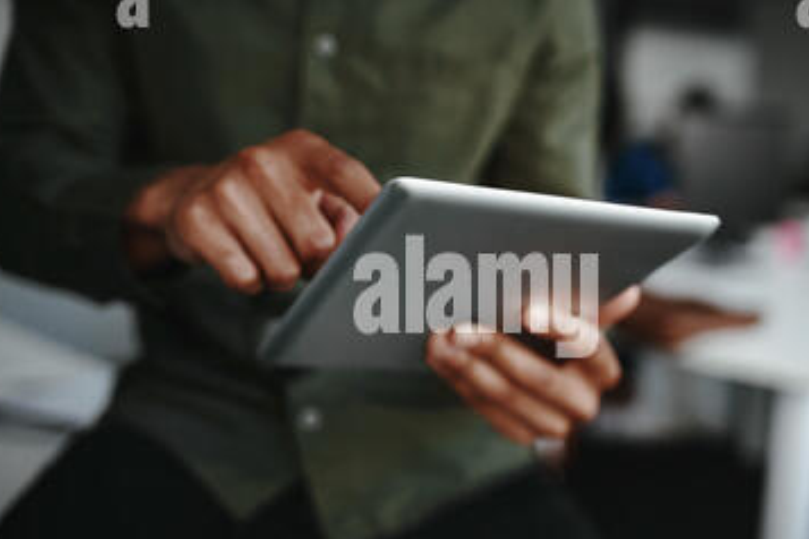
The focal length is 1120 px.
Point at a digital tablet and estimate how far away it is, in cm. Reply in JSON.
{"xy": [467, 270], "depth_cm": 58.6}
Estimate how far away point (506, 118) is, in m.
0.807
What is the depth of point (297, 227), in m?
0.582
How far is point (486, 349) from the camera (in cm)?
64.0
